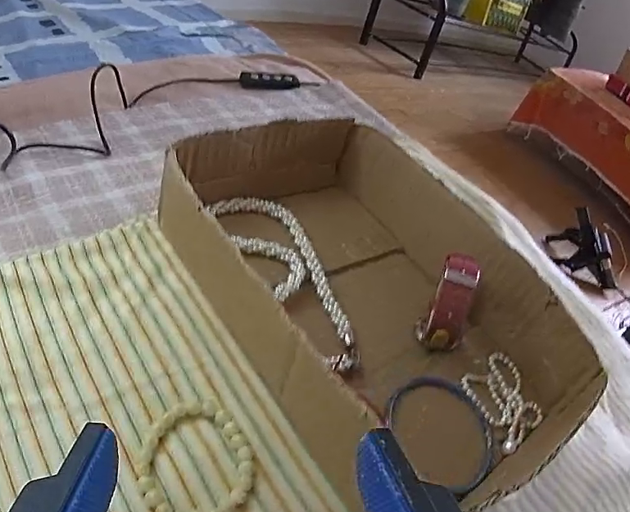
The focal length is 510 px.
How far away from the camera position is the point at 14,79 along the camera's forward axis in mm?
463

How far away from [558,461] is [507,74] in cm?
251.8

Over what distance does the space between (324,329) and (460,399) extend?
0.299 feet

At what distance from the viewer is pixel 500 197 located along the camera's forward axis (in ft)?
4.182

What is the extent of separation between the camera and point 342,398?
0.196 m

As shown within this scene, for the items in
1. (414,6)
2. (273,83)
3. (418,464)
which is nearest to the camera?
(418,464)

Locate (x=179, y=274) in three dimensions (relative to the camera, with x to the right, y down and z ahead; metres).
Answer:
(-0.081, 0.010, 0.296)

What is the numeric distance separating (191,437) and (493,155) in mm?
1453

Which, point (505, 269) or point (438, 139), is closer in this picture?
point (505, 269)

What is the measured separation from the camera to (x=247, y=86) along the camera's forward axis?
52.5cm

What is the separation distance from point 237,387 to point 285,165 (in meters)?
0.176

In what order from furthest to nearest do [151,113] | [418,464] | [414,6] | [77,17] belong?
[414,6]
[77,17]
[151,113]
[418,464]

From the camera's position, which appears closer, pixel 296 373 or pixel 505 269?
pixel 296 373

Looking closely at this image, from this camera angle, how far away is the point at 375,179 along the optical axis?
15.12 inches

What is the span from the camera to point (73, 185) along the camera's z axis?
1.092 ft

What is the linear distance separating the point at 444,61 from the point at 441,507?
2.326 m

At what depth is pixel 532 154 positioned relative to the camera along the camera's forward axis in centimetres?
162.1

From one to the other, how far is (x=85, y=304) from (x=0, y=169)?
6.30 inches

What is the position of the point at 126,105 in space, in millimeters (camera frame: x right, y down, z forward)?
(-170, -144, 434)

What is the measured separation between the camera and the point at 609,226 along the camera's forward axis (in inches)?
56.36

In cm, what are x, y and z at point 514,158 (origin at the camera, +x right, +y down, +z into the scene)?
(65.0, -32.1, 152.7)

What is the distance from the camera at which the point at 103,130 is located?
1.294ft

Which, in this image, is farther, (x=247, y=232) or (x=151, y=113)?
(x=151, y=113)
